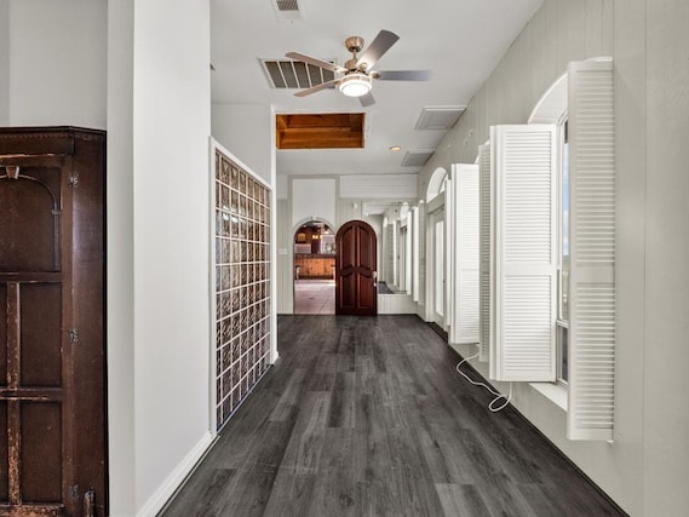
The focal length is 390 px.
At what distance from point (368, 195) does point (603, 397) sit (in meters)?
6.71

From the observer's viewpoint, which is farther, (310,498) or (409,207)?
(409,207)

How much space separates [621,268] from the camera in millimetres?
2024

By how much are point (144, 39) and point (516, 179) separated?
2.55m

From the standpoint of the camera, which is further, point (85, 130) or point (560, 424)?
point (560, 424)

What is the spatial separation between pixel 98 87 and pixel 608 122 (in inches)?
105

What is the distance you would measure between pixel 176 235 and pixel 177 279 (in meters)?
0.25

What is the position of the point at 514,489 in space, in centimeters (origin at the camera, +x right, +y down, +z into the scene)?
(95, 129, 216)

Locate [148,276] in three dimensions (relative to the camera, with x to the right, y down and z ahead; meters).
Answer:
(-0.98, 0.09, 1.91)

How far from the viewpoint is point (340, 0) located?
284 centimetres

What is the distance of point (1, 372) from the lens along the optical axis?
1.83m

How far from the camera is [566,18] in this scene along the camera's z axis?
2.55 metres

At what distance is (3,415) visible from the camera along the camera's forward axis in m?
1.83

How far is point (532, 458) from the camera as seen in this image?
2500 millimetres

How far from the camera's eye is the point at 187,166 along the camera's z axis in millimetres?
2375

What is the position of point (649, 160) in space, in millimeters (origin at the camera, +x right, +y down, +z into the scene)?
(1438, -463, 1830)

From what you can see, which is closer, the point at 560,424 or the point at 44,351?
the point at 44,351

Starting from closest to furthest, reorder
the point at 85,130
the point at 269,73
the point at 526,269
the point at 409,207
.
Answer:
the point at 85,130 → the point at 526,269 → the point at 269,73 → the point at 409,207

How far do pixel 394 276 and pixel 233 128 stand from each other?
553 centimetres

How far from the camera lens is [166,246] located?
211 centimetres

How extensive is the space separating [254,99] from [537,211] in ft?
11.0

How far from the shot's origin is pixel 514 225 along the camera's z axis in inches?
116

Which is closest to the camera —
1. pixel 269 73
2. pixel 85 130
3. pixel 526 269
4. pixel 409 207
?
pixel 85 130
